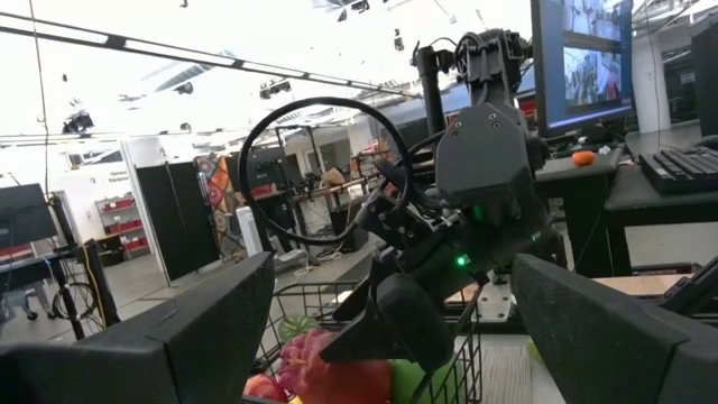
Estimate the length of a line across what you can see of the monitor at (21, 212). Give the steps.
True size ≈ 38.4 cm
Endpoints: (16, 187), (29, 242)
Apparent size = √((29 - 16)² + (242 - 187)²) = 57 px
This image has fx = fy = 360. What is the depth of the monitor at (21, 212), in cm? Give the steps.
Depth = focal length × true size / apparent size = 360 × 38.4 / 57 = 242.5 cm
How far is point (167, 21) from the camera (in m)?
3.275
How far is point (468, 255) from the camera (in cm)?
27.7
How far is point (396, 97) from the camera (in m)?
5.487
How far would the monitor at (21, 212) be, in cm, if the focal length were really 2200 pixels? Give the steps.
Depth = focal length × true size / apparent size = 2200 × 38.4 / 57 = 1482.1 cm
